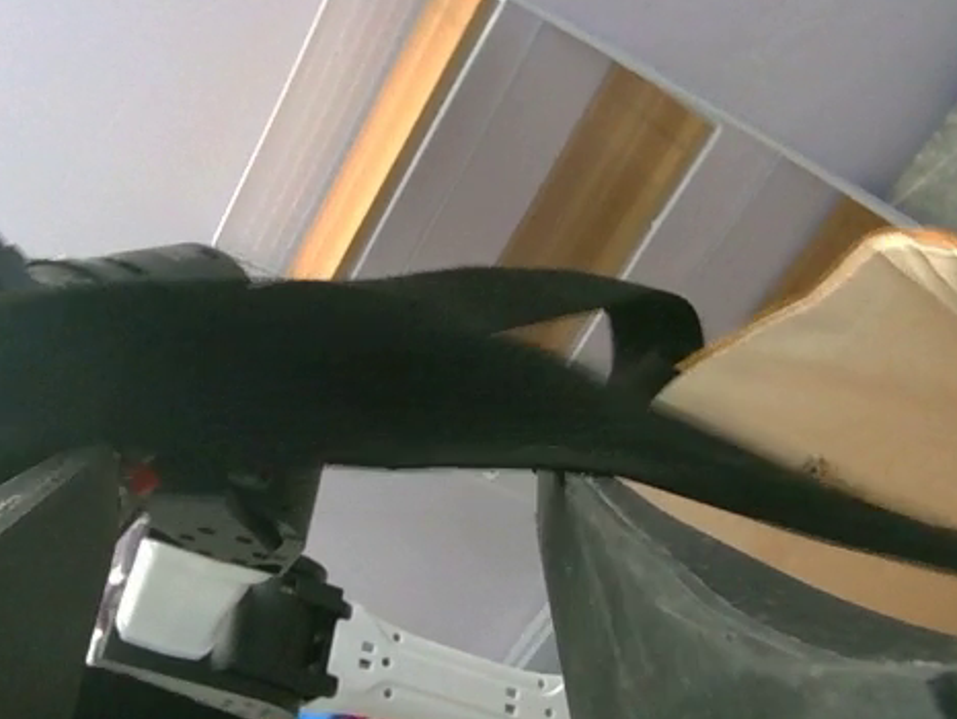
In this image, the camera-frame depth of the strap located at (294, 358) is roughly 5 in.
